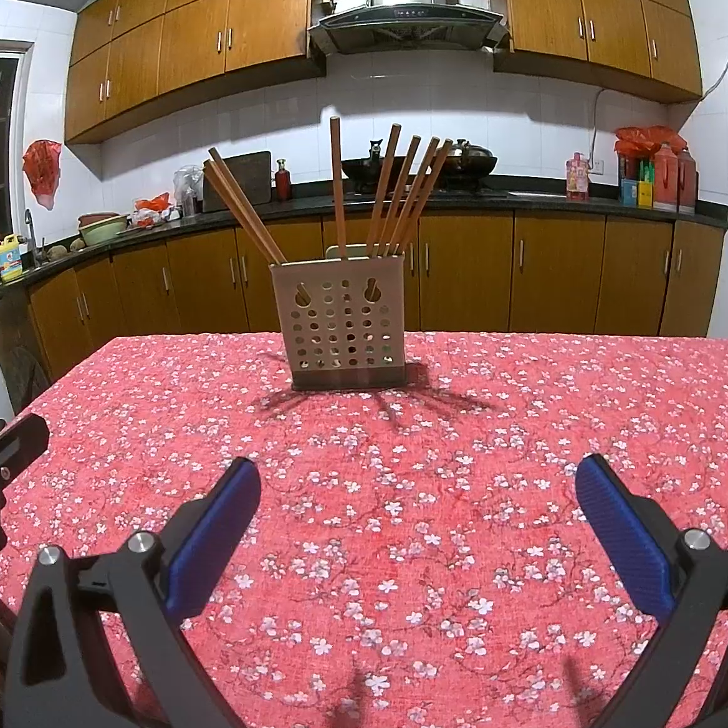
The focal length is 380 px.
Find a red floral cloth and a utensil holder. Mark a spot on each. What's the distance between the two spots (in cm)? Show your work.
Red floral cloth: at (419, 582), depth ≈ 20.4 cm
Utensil holder: at (339, 310), depth ≈ 37.4 cm
Gap in the image plane ≈ 20.0 cm
Depth gap = 37.4 - 20.4 = 17.0 cm
Total distance = √(gap in the image plane² + depth gap²) = √(20.0² + 17.0²) = 26.2 cm
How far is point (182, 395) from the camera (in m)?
0.398
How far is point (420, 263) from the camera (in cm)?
149.5
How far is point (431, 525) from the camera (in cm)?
24.7
